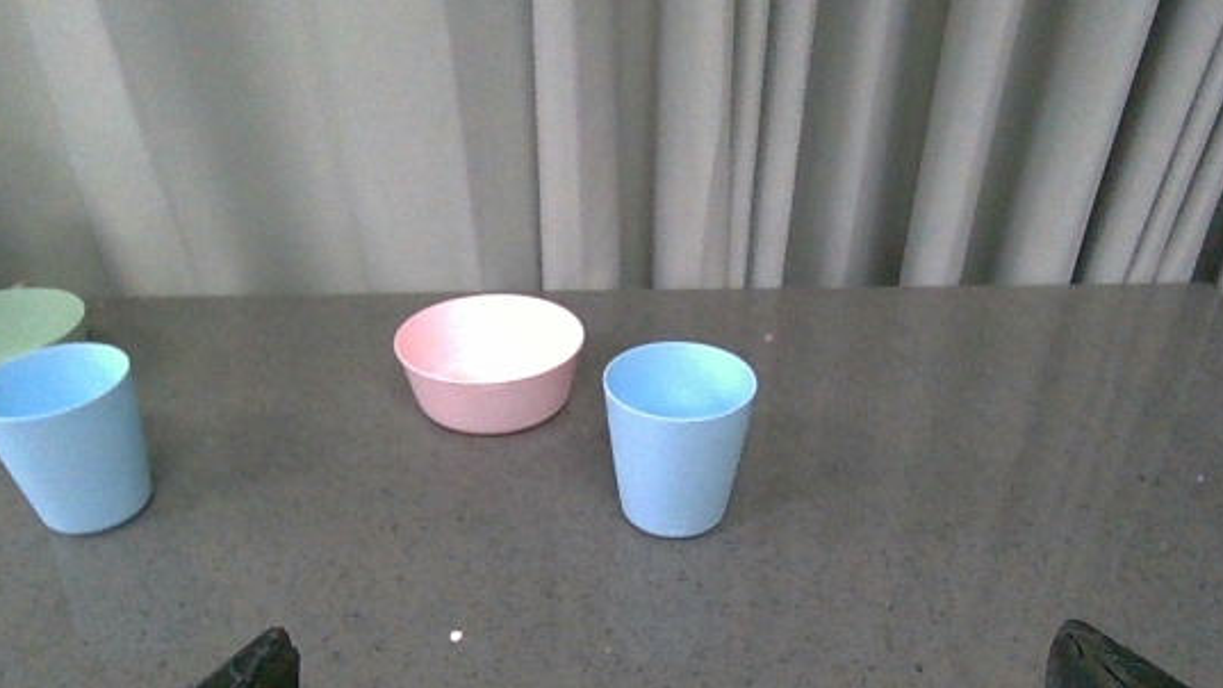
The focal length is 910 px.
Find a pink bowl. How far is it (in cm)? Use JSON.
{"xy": [490, 361], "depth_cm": 63.1}
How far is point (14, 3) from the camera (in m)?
0.63
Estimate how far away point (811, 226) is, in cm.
73.7
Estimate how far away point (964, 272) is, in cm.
75.4
